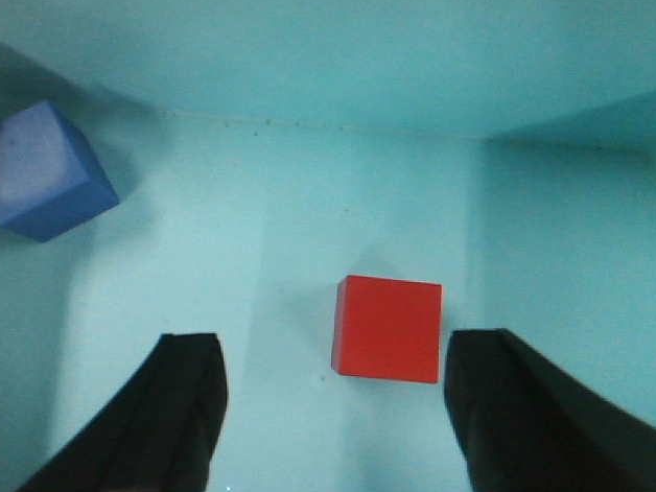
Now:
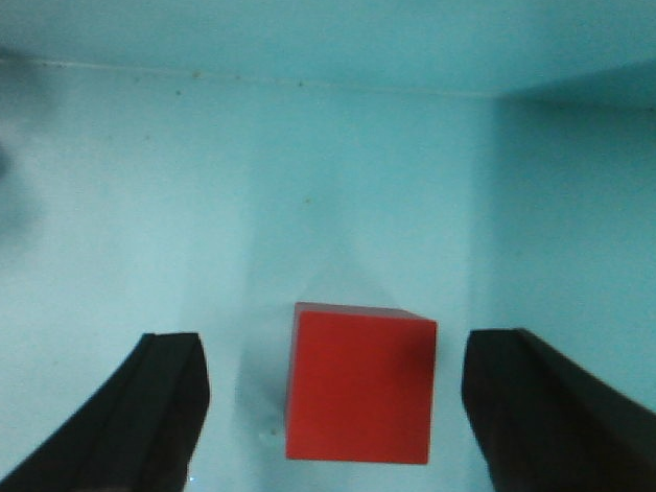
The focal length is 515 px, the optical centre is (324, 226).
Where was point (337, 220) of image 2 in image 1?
[368, 224]
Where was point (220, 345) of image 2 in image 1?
[284, 312]
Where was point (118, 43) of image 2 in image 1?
[221, 100]
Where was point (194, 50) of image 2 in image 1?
[272, 105]
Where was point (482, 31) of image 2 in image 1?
[468, 92]
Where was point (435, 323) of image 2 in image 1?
[440, 286]
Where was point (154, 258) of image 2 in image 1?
[237, 249]
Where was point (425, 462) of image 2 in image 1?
[435, 381]
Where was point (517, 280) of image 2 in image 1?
[502, 270]
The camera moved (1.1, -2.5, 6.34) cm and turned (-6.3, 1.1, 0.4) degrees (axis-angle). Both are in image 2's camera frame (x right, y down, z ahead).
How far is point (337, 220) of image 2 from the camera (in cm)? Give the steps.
In image 1: (368, 224)
Lens distortion: small
With the camera's turn undone = (368, 224) rotated by (6.3, -1.1, -0.4) degrees = (358, 167)
Parallax in y = 167 - 220 = -53 px
Pixels from centre = 167 - 226 = -59 px
Depth = (focal length · move down - pixels from centre · move ahead) / parallax = (515 · (-2.5) - (-59) · 6.34) / (-53) = (-1287.5 - (-374.06)) / (-53) = -913.44 / (-53) = 17.2 cm
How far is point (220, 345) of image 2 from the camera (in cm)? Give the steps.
In image 1: (284, 312)
Lens distortion: small
With the camera's turn undone = (284, 312) rotated by (6.3, -1.1, -0.4) degrees = (275, 255)
Parallax in y = 255 - 345 = -90 px
Pixels from centre = 255 - 226 = 29 px
Depth = (focal length · move down - pixels from centre · move ahead) / parallax = (515 · (-2.5) - 29 · 6.34) / (-90) = (-1287.5 - 183.86) / (-90) = -1471.36 / (-90) = 16.3 cm
